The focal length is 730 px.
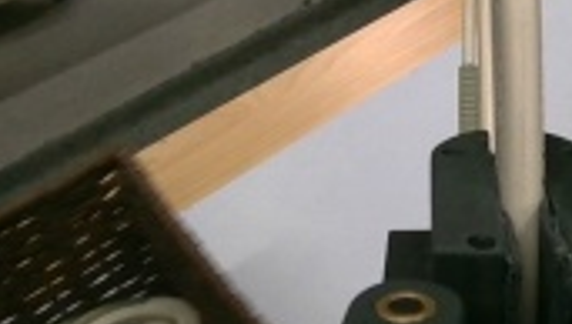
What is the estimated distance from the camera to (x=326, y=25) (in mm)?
1666

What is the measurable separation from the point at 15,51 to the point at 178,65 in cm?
40.5

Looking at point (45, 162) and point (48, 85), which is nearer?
point (45, 162)

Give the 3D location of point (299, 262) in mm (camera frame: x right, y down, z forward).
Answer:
(10, 60, 445)

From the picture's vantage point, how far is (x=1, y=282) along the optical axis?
1.196 feet

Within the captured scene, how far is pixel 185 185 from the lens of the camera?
1.738 ft

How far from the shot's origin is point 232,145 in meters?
0.554

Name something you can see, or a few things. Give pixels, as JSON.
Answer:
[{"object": "hanger", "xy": [516, 1]}]

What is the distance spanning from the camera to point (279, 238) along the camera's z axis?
1.513 feet

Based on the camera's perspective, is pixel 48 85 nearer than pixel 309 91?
No

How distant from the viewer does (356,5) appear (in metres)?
1.703

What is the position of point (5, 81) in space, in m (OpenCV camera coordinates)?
(-0.591, -0.175, 1.712)

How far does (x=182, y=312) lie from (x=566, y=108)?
292 millimetres

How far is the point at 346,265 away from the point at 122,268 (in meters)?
0.124

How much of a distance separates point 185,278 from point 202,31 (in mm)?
1414

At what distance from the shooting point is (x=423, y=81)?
1.777ft

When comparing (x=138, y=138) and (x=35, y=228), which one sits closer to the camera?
(x=35, y=228)

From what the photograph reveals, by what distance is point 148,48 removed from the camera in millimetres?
1713
